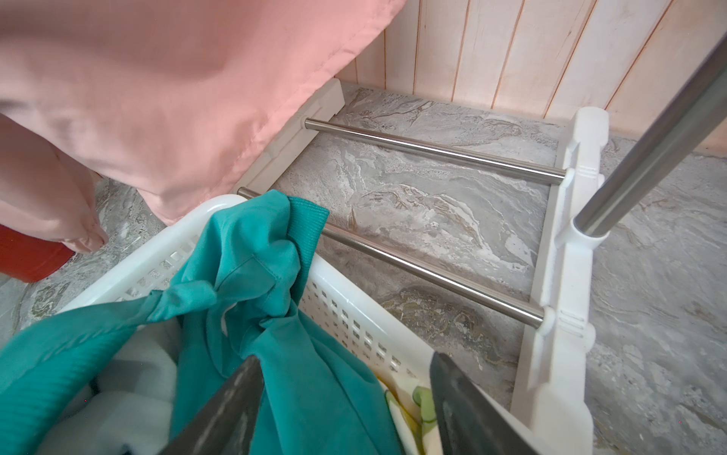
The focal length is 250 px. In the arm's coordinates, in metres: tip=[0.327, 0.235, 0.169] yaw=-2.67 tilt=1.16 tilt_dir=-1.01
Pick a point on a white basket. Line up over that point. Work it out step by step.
White basket: at (372, 334)
Spot straight below the gripper: (383, 412)
Gap right in the image ≈ 0.004 m
Gap up in the image ≈ 0.028 m
Image right, in the arm's axes = (cos(yaw), sin(yaw)) = (cos(-2.67), sin(-2.67)) = (-0.891, -0.454)
Image up, in the arm's axes = (-sin(yaw), cos(yaw)) = (0.454, -0.891)
Move = gap right × image right + gap up × image up = 0.004 × (-0.891, -0.454) + 0.028 × (0.454, -0.891) = (0.009, -0.027) m
Goal = tip + move = (0.327, 0.235) + (0.009, -0.027) = (0.336, 0.208) m
Length of the move = √(0.009² + (-0.027)²) = 0.028 m
Lined up already (within 0.02 m)? 0.028 ≥ 0.02, so no
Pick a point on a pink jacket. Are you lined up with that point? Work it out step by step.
Pink jacket: at (160, 89)
Spot straight below the gripper: (383, 412)
Gap right in the image ≈ -0.150 m
Gap up in the image ≈ 0.185 m
Image right, in the arm's axes = (cos(yaw), sin(yaw)) = (cos(-2.67), sin(-2.67)) = (-0.891, -0.454)
Image up, in the arm's axes = (-sin(yaw), cos(yaw)) = (0.454, -0.891)
Move = gap right × image right + gap up × image up = -0.150 × (-0.891, -0.454) + 0.185 × (0.454, -0.891) = (0.218, -0.097) m
Goal = tip + move = (0.327, 0.235) + (0.218, -0.097) = (0.545, 0.138) m
Length of the move = √(0.218² + (-0.097)²) = 0.239 m
Lined up (within 0.02 m)? 0.239 ≥ 0.02, so no
